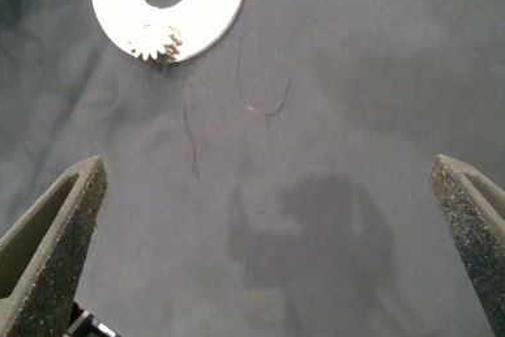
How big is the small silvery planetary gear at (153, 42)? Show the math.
True size ≈ 4.1 cm
Edges: (131, 40), (179, 46)
Size in pixels = √((179 - 131)² + (46 - 40)²) = 48 px
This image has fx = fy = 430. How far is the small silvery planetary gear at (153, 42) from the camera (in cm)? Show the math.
Depth = focal length × true size / size in pixels = 430 × 4.1 / 48 = 36.7 cm
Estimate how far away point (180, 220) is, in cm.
37.2
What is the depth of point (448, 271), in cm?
32.7
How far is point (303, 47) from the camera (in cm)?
34.5
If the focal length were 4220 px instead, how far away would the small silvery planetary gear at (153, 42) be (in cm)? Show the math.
Depth = focal length × true size / size in pixels = 4220 × 4.1 / 48 = 360.5 cm
